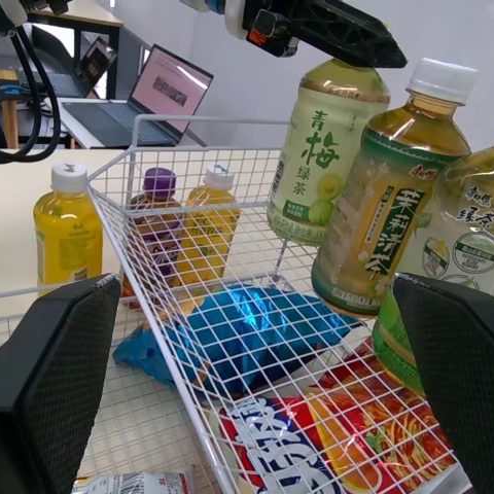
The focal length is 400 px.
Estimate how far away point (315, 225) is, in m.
0.280
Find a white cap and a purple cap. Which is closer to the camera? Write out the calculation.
White cap: pixel (437, 79), depth ~ 19.3 cm
Purple cap: pixel (159, 179), depth ~ 32.5 cm
Compare the depths: 19.3 < 32.5
Answer: white cap
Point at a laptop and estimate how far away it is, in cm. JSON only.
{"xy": [172, 86], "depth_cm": 117.5}
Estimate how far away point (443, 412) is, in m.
0.082
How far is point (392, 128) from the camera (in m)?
0.204
